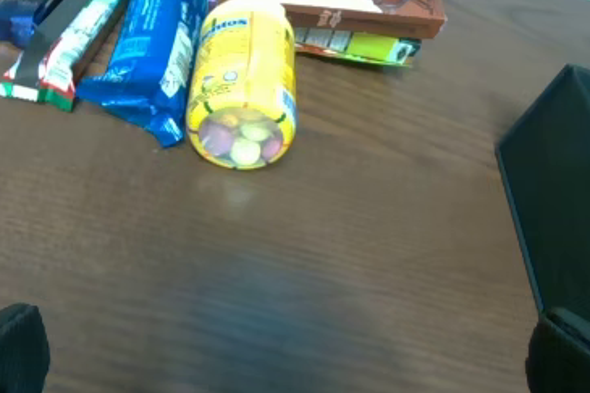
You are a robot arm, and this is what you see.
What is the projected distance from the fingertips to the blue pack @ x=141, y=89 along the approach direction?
about 17.6 centimeters
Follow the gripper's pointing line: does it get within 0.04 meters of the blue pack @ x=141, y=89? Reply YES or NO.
NO
